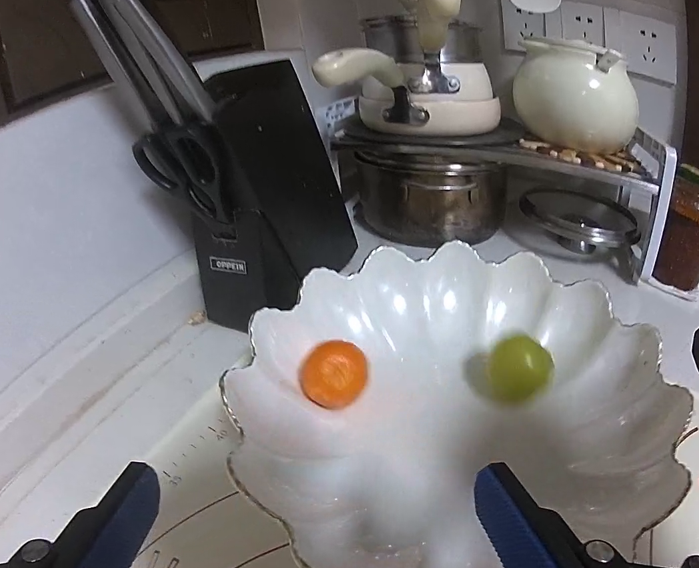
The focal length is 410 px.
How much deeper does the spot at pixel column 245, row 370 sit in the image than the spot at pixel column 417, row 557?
6 cm.
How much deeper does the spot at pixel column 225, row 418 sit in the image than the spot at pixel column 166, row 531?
8 cm.
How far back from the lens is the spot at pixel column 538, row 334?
31 cm.
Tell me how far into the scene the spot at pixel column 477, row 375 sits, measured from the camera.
30 cm.
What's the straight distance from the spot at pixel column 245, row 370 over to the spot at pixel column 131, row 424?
14 cm.
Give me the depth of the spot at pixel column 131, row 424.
29 cm.
